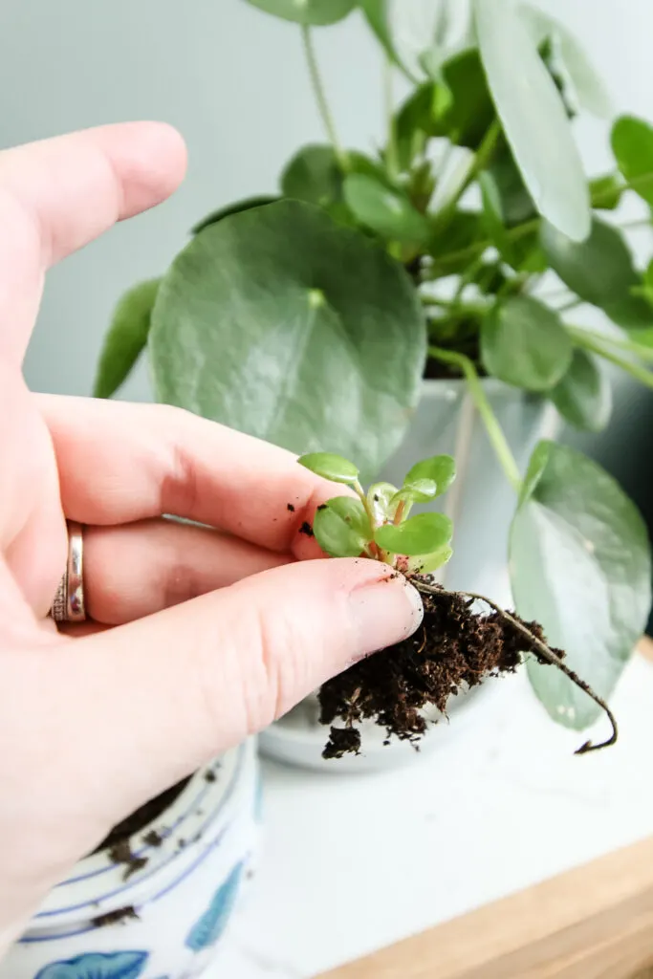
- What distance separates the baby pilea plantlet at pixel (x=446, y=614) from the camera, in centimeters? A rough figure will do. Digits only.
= 17
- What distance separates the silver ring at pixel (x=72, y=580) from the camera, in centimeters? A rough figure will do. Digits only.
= 21
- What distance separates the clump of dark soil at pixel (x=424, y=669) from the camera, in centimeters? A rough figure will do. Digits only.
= 17
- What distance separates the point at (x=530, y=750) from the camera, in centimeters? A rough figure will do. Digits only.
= 27
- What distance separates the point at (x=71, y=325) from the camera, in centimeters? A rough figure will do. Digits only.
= 29
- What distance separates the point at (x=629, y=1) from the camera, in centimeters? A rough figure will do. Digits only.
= 31
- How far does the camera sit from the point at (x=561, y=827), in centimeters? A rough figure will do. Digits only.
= 25
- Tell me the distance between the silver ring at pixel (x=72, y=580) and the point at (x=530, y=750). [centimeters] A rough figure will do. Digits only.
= 15
